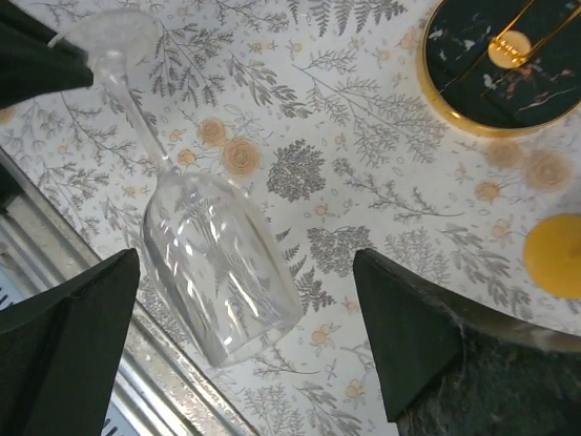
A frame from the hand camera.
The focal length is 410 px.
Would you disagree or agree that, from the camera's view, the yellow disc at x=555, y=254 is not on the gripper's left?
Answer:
agree
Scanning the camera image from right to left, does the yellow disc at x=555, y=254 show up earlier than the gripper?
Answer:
yes
